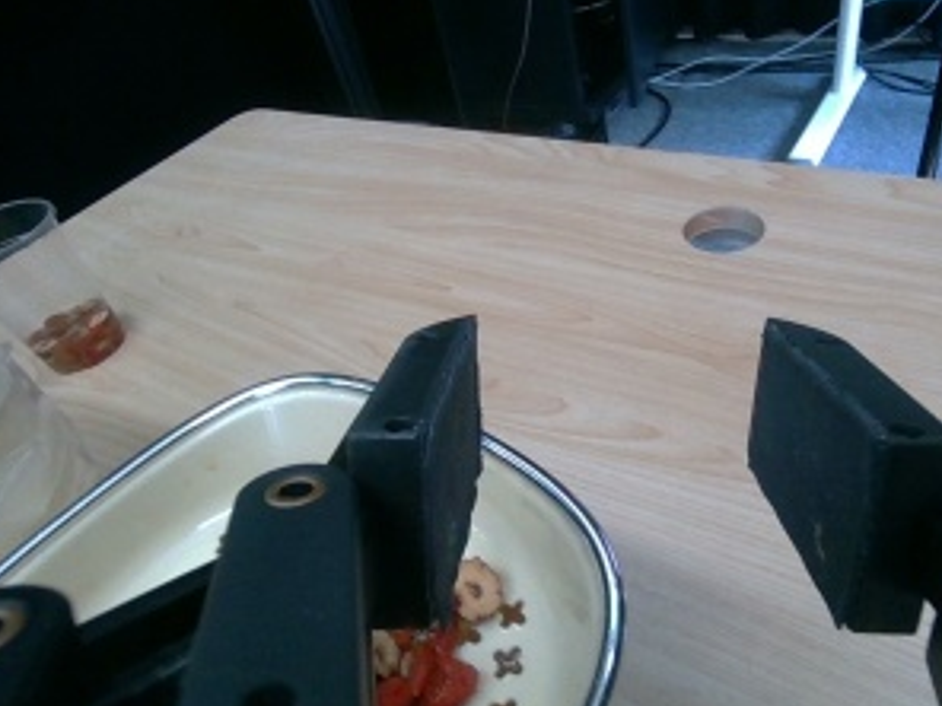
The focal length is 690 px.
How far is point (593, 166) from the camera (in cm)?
51.5
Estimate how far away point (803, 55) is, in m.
1.940
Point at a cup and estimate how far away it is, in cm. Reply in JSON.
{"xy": [1, 256], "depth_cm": 39.0}
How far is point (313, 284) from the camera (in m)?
0.464
